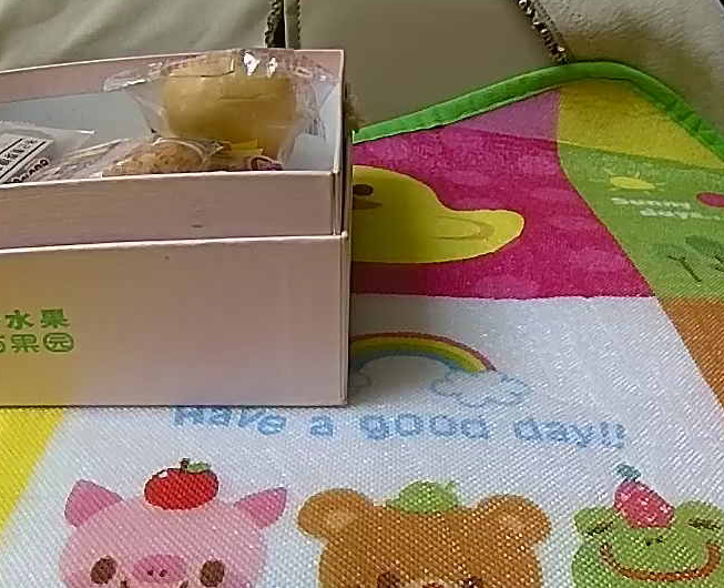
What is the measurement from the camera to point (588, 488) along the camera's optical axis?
0.200m

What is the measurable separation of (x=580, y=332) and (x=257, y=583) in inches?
5.94

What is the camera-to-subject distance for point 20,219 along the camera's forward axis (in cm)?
20.6

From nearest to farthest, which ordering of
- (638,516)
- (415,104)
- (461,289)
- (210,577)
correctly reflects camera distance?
(210,577)
(638,516)
(461,289)
(415,104)

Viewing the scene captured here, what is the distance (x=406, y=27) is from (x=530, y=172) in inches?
4.26

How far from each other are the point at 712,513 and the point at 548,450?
0.047 m

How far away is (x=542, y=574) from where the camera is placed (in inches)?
6.78

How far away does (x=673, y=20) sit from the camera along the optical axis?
0.432m

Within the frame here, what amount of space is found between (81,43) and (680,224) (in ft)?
2.913

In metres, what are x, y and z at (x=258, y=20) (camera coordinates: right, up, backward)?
(-0.128, 0.355, -1.019)

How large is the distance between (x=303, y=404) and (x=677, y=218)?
23.7 cm

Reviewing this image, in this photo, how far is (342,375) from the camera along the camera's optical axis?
22.7 centimetres

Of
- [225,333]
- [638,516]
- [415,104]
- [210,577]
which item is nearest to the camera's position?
[210,577]

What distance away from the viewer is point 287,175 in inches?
8.06

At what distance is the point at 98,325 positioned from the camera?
217 millimetres

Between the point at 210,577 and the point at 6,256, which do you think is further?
the point at 6,256

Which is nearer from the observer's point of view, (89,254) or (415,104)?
(89,254)

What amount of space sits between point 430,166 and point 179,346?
0.242m

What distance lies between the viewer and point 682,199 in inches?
16.31

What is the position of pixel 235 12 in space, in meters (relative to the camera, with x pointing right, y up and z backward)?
(-0.157, 0.367, -1.017)

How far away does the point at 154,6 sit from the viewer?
1.016 meters

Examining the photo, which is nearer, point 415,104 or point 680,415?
point 680,415

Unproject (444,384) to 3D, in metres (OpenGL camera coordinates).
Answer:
(0.024, -0.026, -0.243)
